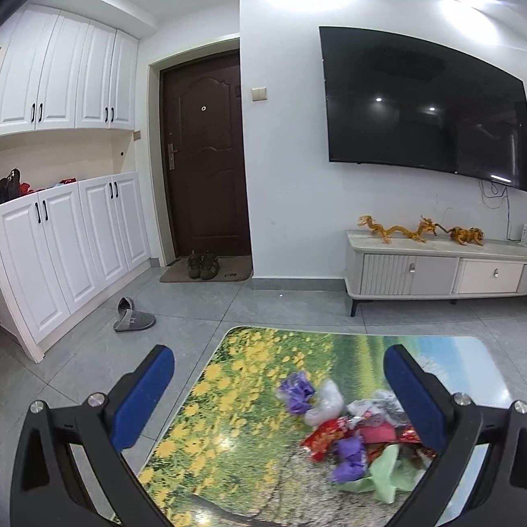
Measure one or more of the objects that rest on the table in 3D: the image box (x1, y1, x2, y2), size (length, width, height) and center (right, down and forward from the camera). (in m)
1. purple plastic wrapper: [332, 436, 367, 483], [0.056, 0.037, 0.035], [0.099, 0.240, 0.215] m
2. red snack wrapper: [300, 417, 350, 462], [0.052, 0.038, 0.049], [0.076, 0.221, 0.249] m

